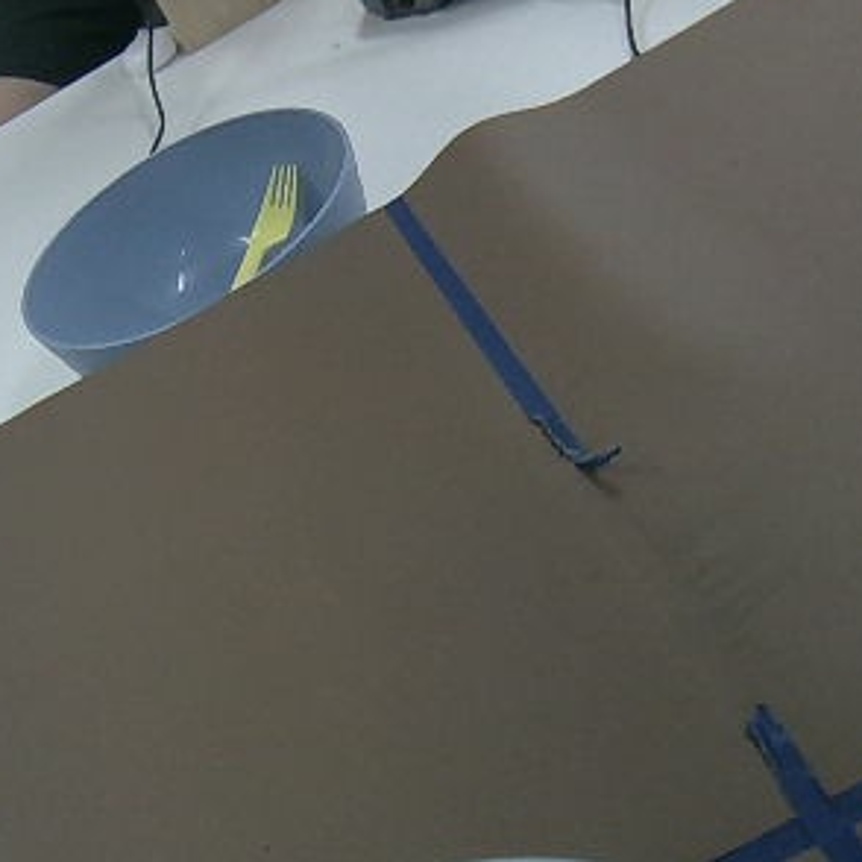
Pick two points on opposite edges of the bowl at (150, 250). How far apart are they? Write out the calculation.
True span ≈ 19.4 cm
Edge pixels: (28, 322), (345, 133)
Span in pixels = √((345 - 28)² + (322 - 133)²) = 369 px
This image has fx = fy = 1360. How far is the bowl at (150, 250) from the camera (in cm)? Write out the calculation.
Distance from the camera = focal length · true span / span in pixels = 1360 · 19.4 / 369 = 71.5 cm
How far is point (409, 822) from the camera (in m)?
0.398
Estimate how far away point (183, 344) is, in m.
0.621
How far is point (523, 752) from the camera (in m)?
0.398
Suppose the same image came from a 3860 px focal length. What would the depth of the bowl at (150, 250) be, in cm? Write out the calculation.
Distance from the camera = focal length · true span / span in pixels = 3860 · 19.4 / 369 = 202.9 cm
